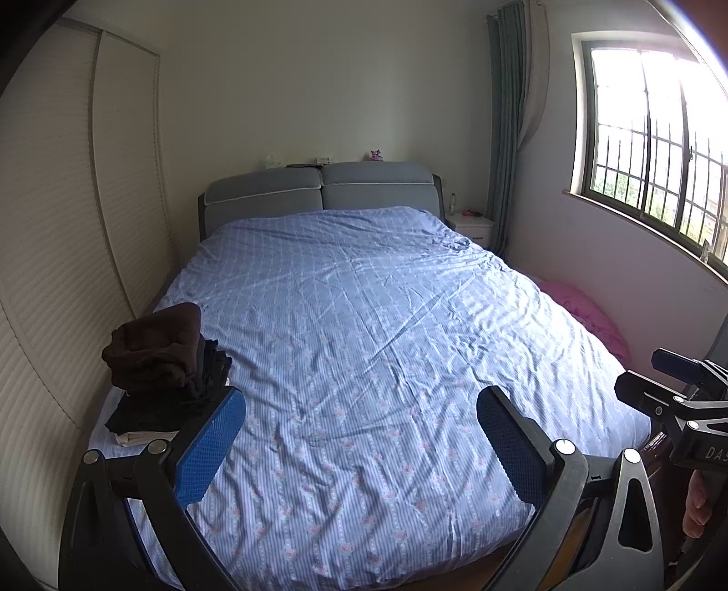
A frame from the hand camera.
<question>The point at column 509, row 187 vs the bed near column 373, row 328: is the first one farther from the camera?</question>
<answer>yes</answer>
<question>what's the gap in depth from the point at column 454, row 292 to the point at column 304, row 246</question>
<answer>~16.3in</answer>
<question>For this image, determine the depth of the point at column 364, row 486.</question>
<answer>~18.2in</answer>
<question>which of the point at column 586, row 212 and the point at column 265, row 366 does the camera see from farther away</question>
<answer>the point at column 586, row 212</answer>
<question>Estimate how far from the lens the point at column 301, row 262 is.</question>
<answer>~50.6in</answer>
<question>dist the bed near column 373, row 328 to the point at column 364, row 486?</question>
<answer>~19.4in</answer>
